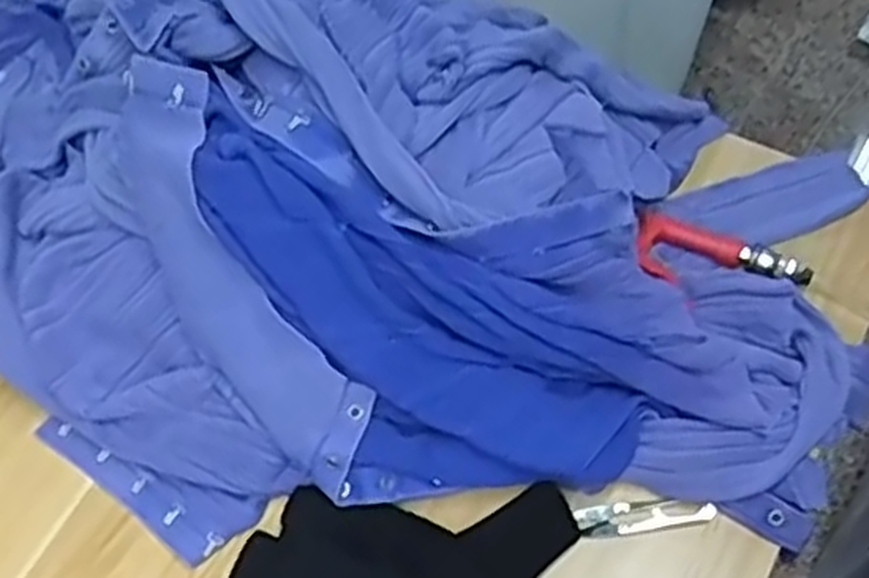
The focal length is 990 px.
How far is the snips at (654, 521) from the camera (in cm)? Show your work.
Edge pixels: (576, 525), (715, 507)
True size ~ 9.8 cm
Size in pixels = sqrt((715 - 576)**2 + (525 - 507)**2) = 140 px
Depth = focal length * true size / size in pixels = 990 * 9.8 / 140 = 69.3 cm
